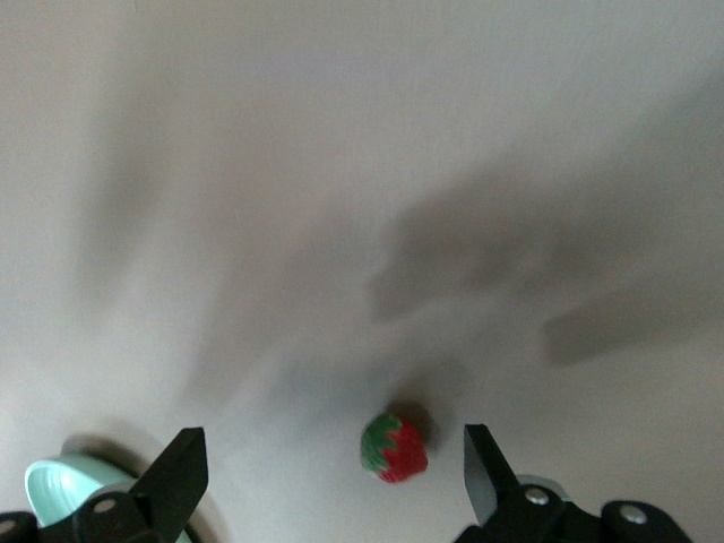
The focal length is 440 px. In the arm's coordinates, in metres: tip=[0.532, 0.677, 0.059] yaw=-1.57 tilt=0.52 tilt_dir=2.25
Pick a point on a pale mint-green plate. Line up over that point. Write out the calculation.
Pale mint-green plate: at (59, 483)
Spot straight below the gripper: (386, 355)
Error right in the picture: about -0.291 m
Error up in the picture: about -0.200 m
Picture right, in the arm's axes = (cos(yaw), sin(yaw)) = (cos(-1.57), sin(-1.57)) = (0.001, -1.000)
Picture up, in the arm's axes = (-sin(yaw), cos(yaw)) = (1.000, 0.001)
Move = error right * picture right + error up * picture up = -0.291 * (0.001, -1.000) + (-0.200) * (1.000, 0.001) = (-0.200, 0.291) m
Goal = tip + move = (0.532, 0.677) + (-0.200, 0.291) = (0.332, 0.968) m
Length of the move = sqrt((-0.200)^2 + 0.291^2) = 0.353 m
Lined up before the move (within 0.02 m)? 0.353 >= 0.02, so no
